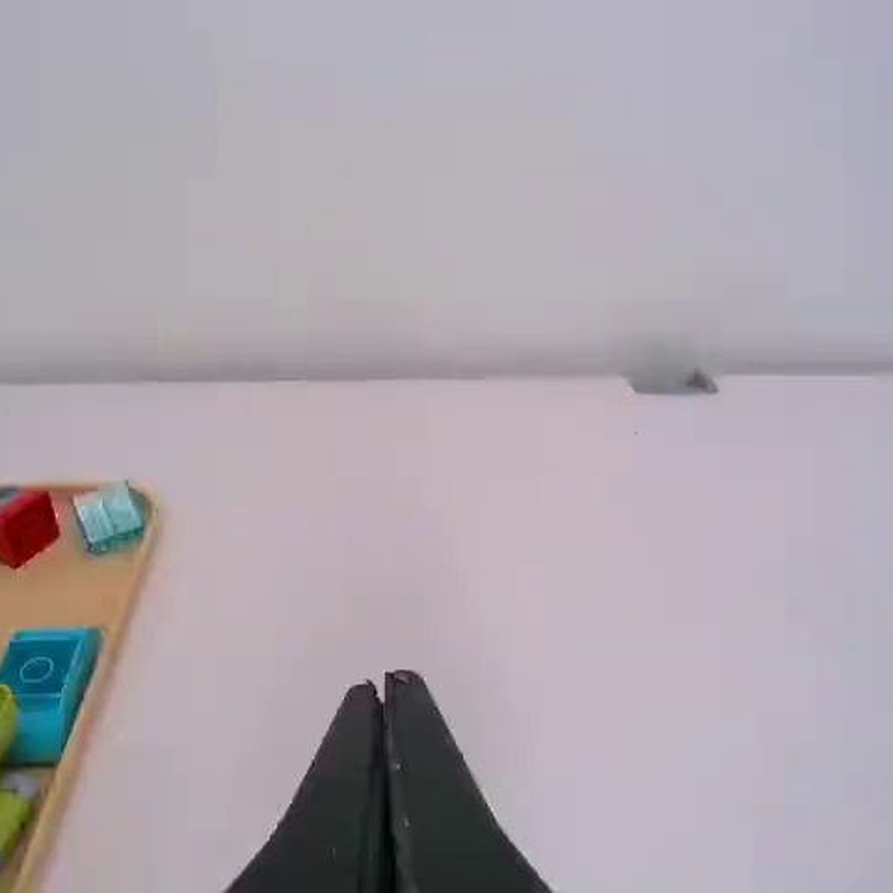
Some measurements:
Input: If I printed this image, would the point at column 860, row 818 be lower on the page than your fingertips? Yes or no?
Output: yes
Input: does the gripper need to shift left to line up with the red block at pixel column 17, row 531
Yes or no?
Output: yes
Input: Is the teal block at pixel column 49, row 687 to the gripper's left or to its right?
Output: left
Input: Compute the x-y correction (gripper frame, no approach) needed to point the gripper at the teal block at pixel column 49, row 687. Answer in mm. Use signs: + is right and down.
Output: (-136, 142)
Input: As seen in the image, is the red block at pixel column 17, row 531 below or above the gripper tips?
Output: above
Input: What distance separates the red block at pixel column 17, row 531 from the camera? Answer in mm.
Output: 375
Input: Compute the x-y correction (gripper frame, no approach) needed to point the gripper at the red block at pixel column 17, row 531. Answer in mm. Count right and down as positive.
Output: (-190, 129)
